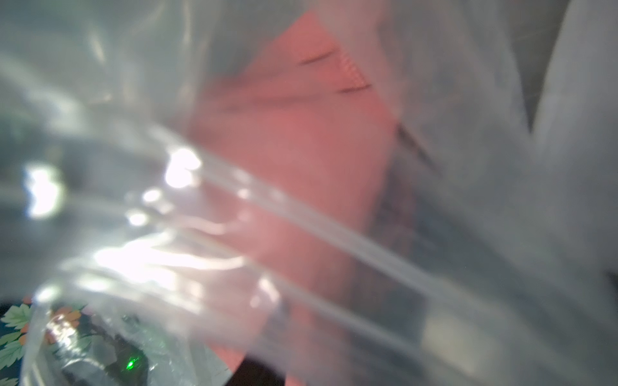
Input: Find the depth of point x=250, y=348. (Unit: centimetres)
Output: I'd say 7.2 centimetres.
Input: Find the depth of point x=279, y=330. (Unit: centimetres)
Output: I'd say 8.7 centimetres.
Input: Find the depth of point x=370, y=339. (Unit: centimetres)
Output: I'd say 7.1 centimetres.
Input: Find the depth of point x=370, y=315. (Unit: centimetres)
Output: I'd say 14.3 centimetres.
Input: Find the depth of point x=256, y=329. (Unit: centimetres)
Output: I'd say 14.7 centimetres.
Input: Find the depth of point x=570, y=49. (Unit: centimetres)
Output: I'd say 8.5 centimetres.
